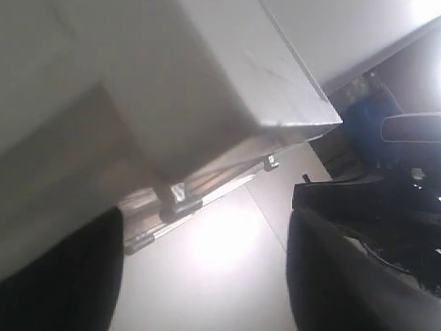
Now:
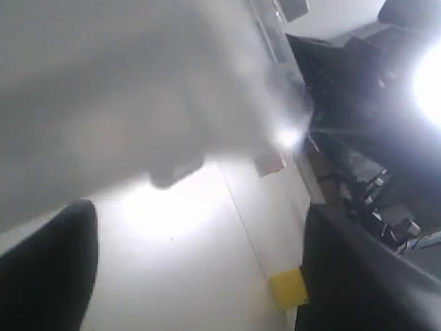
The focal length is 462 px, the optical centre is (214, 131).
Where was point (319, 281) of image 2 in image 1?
on the gripper
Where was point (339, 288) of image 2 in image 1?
on the gripper
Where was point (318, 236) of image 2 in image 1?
on the gripper
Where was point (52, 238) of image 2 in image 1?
on the gripper
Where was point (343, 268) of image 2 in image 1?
on the gripper
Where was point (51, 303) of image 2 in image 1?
on the gripper
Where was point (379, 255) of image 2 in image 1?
on the gripper
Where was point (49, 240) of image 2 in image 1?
on the gripper
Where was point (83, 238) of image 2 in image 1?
on the gripper
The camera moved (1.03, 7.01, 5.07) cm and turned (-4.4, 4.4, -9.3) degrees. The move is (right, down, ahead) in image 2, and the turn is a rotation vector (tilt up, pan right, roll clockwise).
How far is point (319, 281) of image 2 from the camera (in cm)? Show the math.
Match in image 1: it moves with the camera, so can't triangulate
Depth ≈ 11.0 cm
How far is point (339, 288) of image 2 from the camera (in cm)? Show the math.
Match in image 1: it moves with the camera, so can't triangulate
Depth ≈ 9.8 cm
